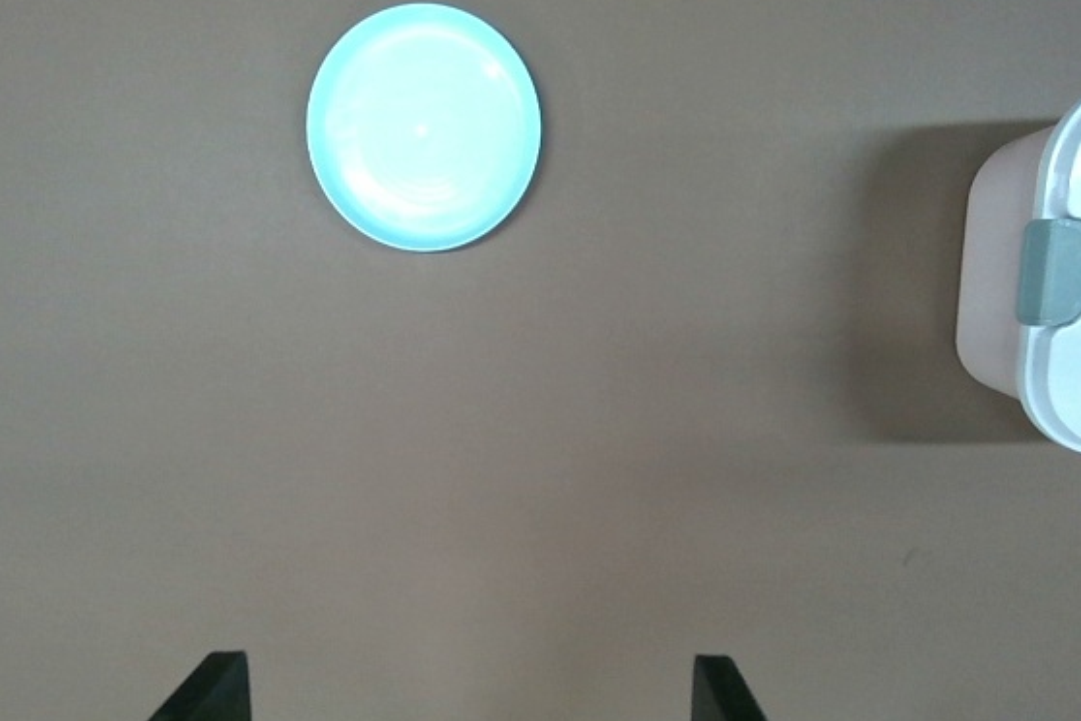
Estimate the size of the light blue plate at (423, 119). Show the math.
Physical span ≈ 18.6 cm
Edge pixels: (369, 235), (478, 19)
Apparent span = √((478 − 369)² + (235 − 19)²) = 242 px
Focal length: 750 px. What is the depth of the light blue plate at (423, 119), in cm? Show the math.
Depth = focal length × physical span / apparent span = 750 × 18.6 / 242 = 57.6 cm
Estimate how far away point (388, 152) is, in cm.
60.4
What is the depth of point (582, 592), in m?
0.68
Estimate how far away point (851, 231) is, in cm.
60.8
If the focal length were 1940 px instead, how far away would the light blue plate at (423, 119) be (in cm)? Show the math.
Depth = focal length × physical span / apparent span = 1940 × 18.6 / 242 = 149.1 cm
